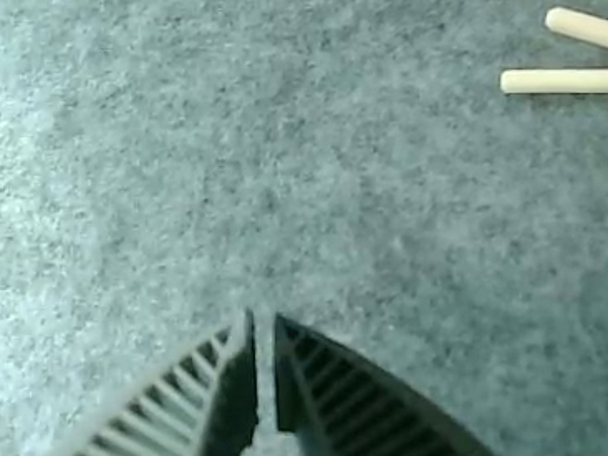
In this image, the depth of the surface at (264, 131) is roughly 194 mm.
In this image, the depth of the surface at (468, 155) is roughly 173 mm.
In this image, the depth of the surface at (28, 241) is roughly 206 mm.
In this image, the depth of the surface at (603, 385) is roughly 146 mm.
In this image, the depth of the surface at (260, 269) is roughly 180 mm.
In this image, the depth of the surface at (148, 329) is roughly 184 mm.
